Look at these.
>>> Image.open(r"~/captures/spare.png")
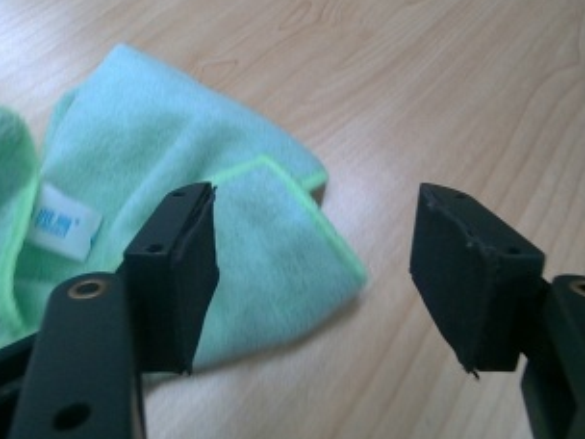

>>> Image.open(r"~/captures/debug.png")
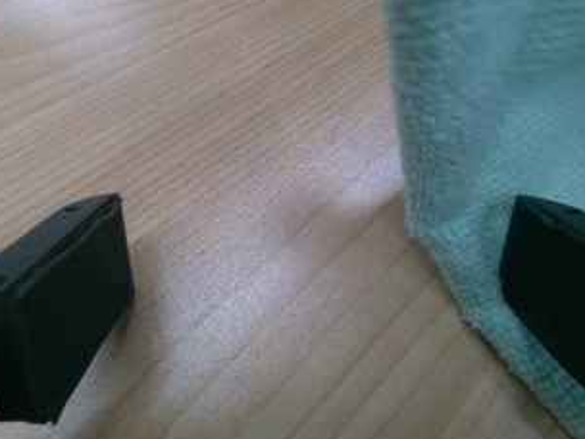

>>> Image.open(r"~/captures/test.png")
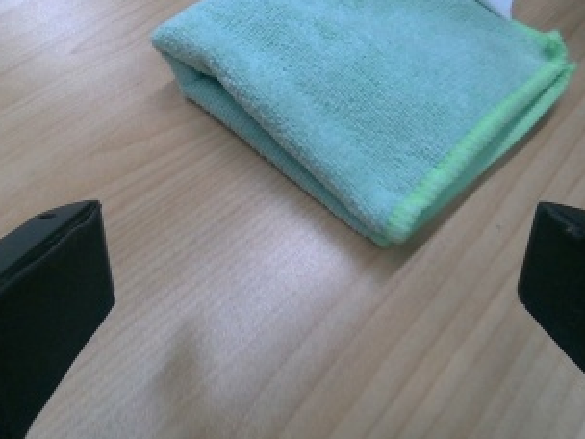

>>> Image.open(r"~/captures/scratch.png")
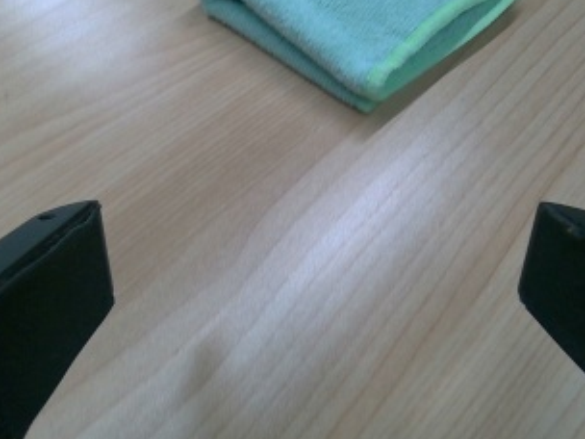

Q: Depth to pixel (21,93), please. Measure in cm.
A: 19 centimeters
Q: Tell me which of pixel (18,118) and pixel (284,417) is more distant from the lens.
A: pixel (18,118)
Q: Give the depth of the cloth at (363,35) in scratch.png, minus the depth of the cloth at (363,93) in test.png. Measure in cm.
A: 3 centimeters
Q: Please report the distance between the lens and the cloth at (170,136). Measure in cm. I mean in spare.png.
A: 19 centimeters
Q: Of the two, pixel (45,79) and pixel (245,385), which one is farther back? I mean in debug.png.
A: pixel (45,79)
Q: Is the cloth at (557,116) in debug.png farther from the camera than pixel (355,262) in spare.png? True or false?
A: false
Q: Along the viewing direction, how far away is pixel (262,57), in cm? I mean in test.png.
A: 15 centimeters
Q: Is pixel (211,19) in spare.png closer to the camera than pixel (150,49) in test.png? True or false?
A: false
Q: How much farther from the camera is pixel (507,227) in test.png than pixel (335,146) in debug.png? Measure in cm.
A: 3 centimeters
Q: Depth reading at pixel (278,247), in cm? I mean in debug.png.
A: 10 centimeters
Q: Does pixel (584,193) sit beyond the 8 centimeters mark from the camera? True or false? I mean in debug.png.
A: true
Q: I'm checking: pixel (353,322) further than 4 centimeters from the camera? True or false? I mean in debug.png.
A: true
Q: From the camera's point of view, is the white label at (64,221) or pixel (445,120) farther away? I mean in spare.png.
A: pixel (445,120)
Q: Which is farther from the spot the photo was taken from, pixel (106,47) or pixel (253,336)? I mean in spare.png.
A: pixel (106,47)
